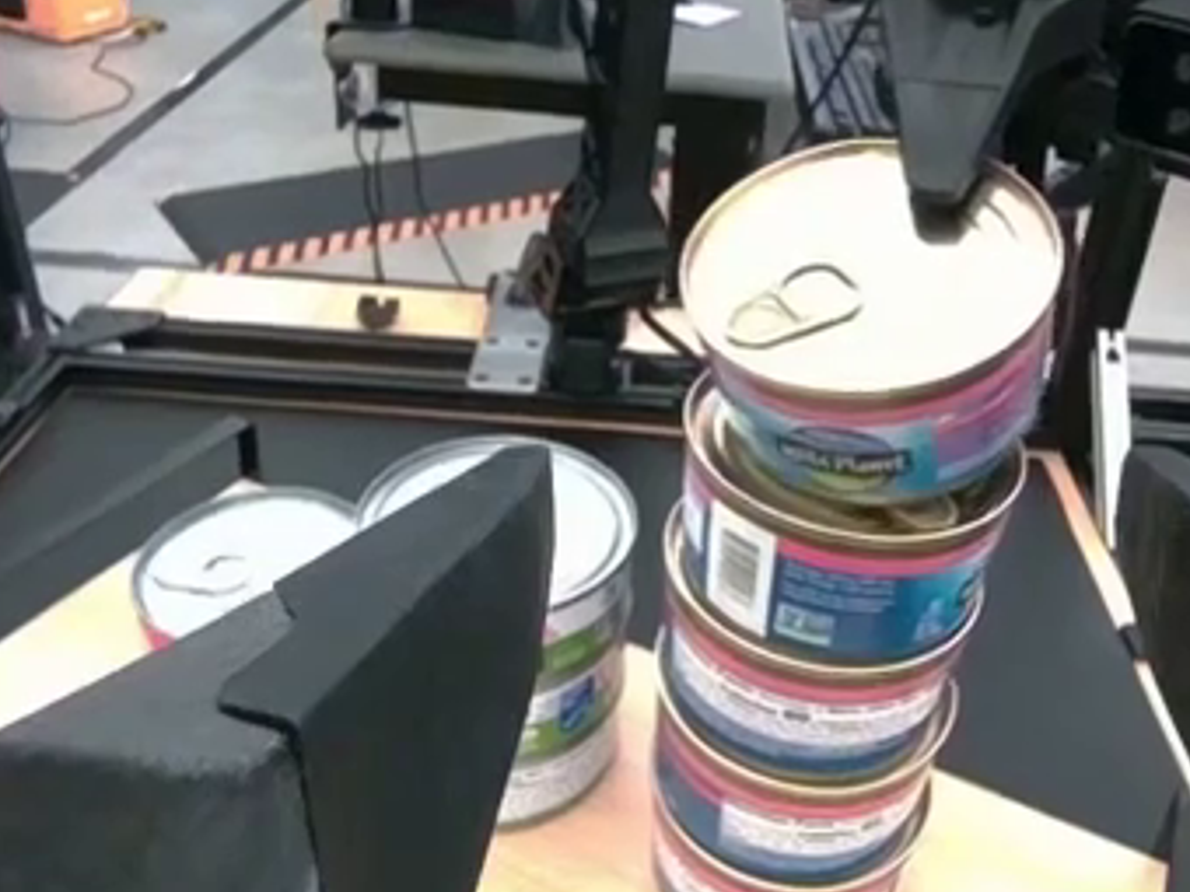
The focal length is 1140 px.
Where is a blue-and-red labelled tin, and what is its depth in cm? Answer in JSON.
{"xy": [803, 834], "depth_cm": 30.0}
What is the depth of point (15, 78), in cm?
390.4
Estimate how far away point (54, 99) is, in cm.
374.6
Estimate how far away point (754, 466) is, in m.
0.266
